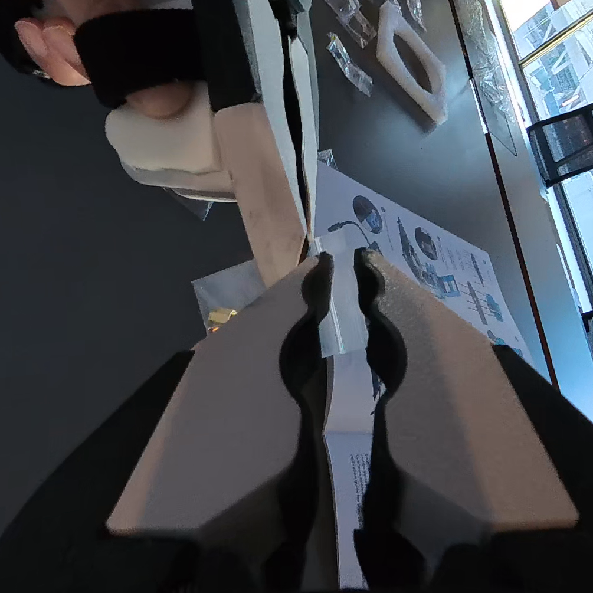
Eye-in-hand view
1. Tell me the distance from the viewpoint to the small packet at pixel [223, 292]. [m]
0.188 metres.
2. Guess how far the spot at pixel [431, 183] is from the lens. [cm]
49.2 centimetres.
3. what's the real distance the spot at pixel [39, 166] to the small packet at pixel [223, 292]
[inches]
4.3 inches.
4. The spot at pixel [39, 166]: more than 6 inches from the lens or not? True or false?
True.
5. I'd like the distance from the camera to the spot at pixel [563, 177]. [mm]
2575 millimetres.
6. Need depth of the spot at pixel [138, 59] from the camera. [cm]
14.4 centimetres.
